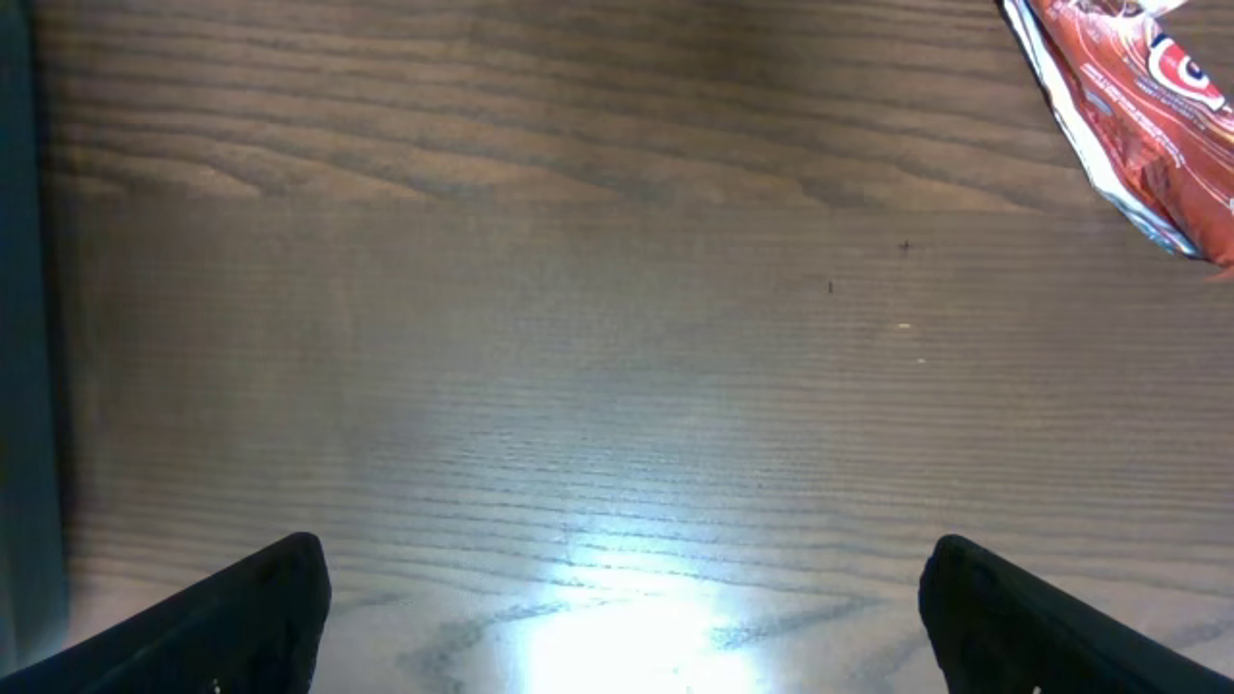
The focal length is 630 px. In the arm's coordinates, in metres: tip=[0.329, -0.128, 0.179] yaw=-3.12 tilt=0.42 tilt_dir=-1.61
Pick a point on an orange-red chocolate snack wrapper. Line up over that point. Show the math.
Orange-red chocolate snack wrapper: pixel (1138, 103)
Where the gripper would land: (606, 409)
Offset right in the image ≈ 0.231 m
Offset up in the image ≈ 0.137 m
Image right, in the arm's axes = (cos(yaw), sin(yaw)) = (cos(-3.12), sin(-3.12)) = (-1.000, -0.022)
Image up, in the arm's axes = (-sin(yaw), cos(yaw)) = (0.022, -1.000)
Move = offset right * image right + offset up * image up = 0.231 * (-1.000, -0.022) + 0.137 * (0.022, -1.000) = (-0.228, -0.142) m
New position = tip + move = (0.329, -0.128) + (-0.228, -0.142) = (0.101, -0.270) m
Distance to move = sqrt((-0.228)^2 + (-0.142)^2) = 0.269 m
Already lined up (within 0.02 m)? 0.269 >= 0.02, so no
